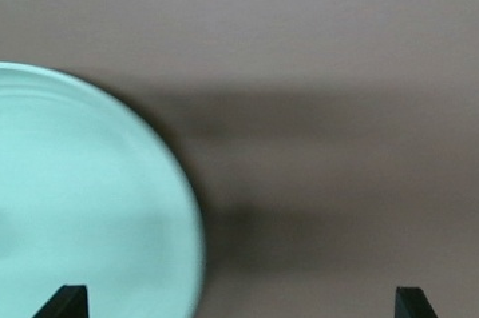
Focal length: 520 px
up-down alignment to the plate at 157,189, tool frame:
up 0.004 m
the plate at 157,189 lateral offset from jaws:
left 0.055 m
the plate at 157,189 forward distance from tips along the tool axis:
0.120 m
